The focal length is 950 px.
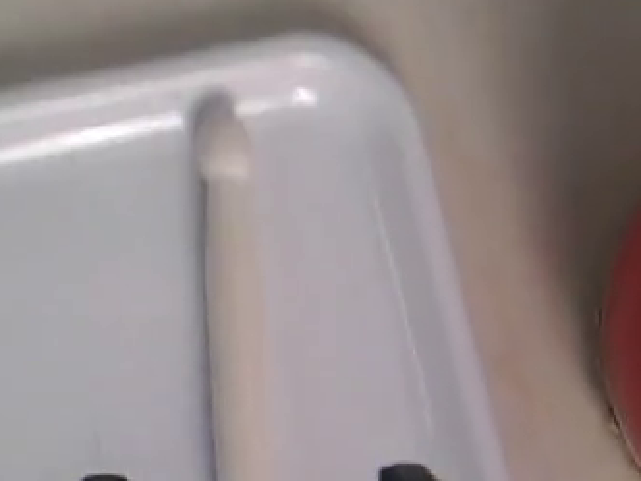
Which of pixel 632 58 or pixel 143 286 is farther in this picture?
pixel 632 58

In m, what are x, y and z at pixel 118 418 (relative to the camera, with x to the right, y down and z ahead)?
(-0.051, 0.045, 0.238)

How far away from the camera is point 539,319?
0.26 m

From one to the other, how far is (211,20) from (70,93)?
4.3 cm

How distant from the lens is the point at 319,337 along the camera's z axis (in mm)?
250

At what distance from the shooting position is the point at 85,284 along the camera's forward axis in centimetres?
24.2

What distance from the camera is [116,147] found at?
0.812 ft

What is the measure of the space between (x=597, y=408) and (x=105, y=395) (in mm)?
130

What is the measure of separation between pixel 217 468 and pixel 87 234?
69 millimetres

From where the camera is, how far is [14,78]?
24.6cm

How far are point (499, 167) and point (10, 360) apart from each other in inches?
5.51

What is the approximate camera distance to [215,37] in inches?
10.06

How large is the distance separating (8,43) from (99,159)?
3.9 cm

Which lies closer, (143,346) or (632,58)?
(143,346)

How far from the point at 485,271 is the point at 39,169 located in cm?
12.2

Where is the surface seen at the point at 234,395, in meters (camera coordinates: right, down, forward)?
(-0.022, 0.040, 0.244)

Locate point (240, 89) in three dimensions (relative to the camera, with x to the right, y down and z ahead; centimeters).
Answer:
(-2.1, -4.0, 25.4)

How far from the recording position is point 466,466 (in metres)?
0.25

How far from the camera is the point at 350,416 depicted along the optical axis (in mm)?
249

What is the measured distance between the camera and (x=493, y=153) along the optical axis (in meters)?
0.27
